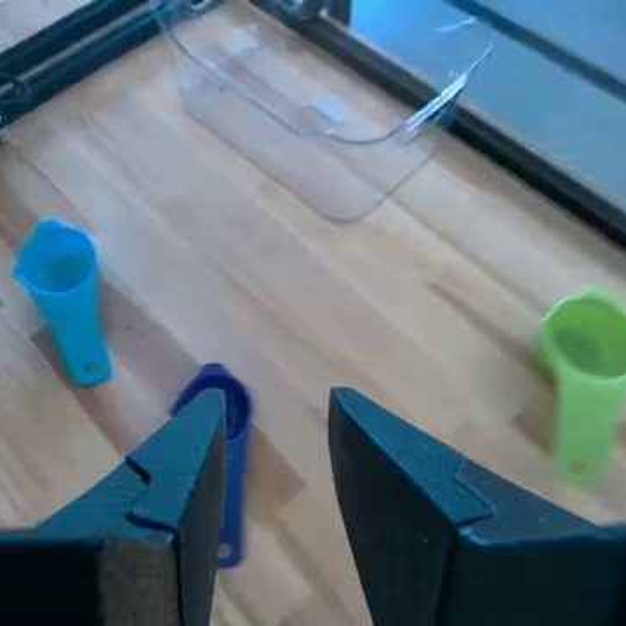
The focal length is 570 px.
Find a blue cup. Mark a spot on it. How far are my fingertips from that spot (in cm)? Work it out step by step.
Where the fingertips would meet: pixel (284, 409), depth ≈ 10.9 cm
Blue cup: pixel (54, 270), depth ≈ 47.5 cm
Forward = object depth - fingertip depth = 47.5 - 10.9 = 36.6 cm
Right of the fingertips ≈ -15.8 cm
Down from the fingertips ≈ -5.5 cm
Distance = √(forward² + right² + down²) = √(36.6² + (-15.8)² + (-5.5)²) = 40.2 cm
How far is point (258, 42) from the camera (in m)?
0.603
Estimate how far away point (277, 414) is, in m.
0.413
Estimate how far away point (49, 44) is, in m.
0.602
